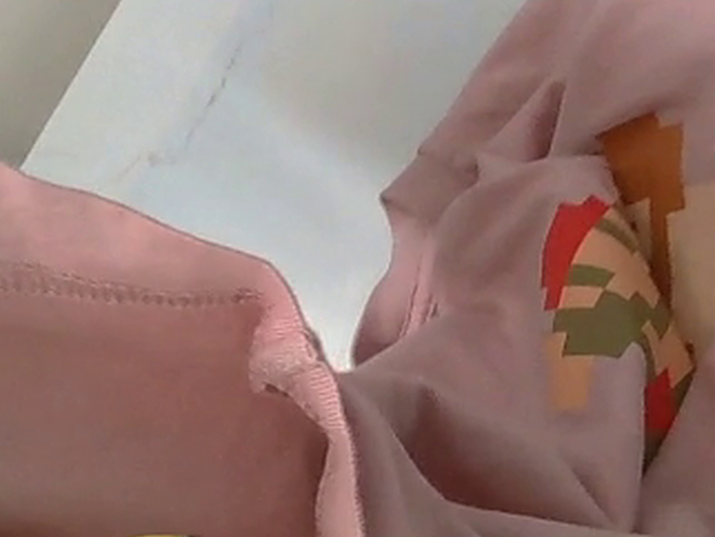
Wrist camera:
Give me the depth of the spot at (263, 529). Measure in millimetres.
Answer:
about 151 millimetres
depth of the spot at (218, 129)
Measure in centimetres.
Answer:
about 50.5 centimetres
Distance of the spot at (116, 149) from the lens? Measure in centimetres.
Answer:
about 58.1 centimetres
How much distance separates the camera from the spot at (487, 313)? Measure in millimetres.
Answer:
about 276 millimetres
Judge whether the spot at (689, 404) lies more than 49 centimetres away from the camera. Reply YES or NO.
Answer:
NO
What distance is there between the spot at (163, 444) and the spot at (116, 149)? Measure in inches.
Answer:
about 18.3 inches
